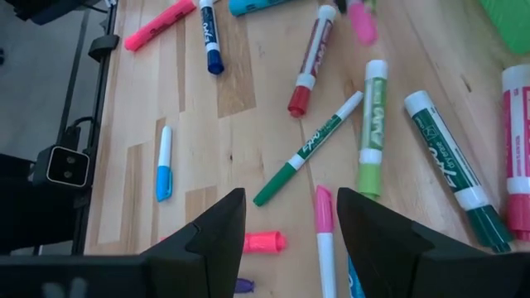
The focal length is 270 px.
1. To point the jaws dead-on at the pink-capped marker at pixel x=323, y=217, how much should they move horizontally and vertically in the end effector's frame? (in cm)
Aligning the claw with the pink-capped marker at pixel x=323, y=217 in the end effector's frame takes 3.4 cm to the right and 6.6 cm down.
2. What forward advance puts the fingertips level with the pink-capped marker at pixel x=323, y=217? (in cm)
To be level with the pink-capped marker at pixel x=323, y=217, the gripper must still advance 8.2 cm.
